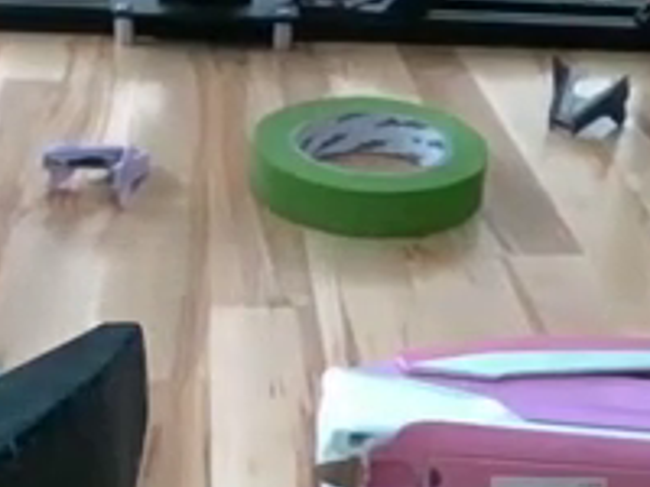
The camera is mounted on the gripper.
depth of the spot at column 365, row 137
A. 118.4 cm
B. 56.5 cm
B.
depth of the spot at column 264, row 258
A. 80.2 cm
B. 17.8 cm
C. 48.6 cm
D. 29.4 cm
C.
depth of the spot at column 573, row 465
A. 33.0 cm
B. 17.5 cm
A.
